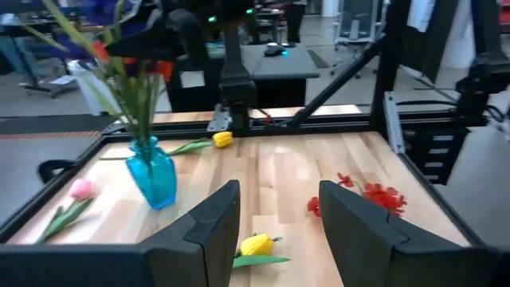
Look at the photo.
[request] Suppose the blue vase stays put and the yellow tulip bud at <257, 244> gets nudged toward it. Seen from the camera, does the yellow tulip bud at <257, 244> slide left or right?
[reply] Left
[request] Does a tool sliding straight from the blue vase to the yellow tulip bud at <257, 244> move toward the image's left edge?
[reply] No
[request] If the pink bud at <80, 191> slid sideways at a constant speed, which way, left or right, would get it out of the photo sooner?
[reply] Left
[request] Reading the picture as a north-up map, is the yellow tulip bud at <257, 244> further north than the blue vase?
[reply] No
